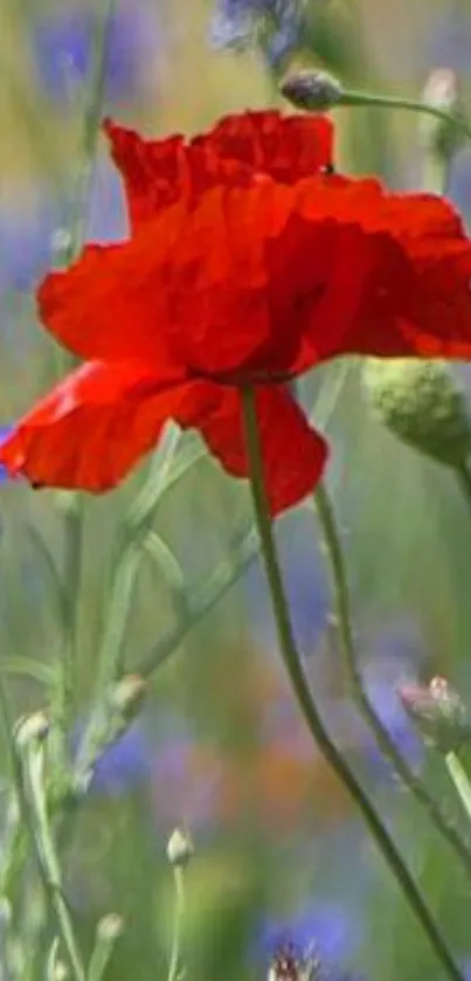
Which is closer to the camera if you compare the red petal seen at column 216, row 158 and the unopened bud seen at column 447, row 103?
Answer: the red petal
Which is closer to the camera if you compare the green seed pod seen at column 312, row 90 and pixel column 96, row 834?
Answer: the green seed pod seen at column 312, row 90
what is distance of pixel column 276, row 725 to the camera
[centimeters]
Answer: 113.1 centimeters
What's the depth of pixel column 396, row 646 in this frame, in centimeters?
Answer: 110.6 centimeters
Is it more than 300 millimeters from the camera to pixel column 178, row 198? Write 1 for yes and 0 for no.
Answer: 1
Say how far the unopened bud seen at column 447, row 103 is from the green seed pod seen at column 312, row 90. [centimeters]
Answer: 8.6 centimeters
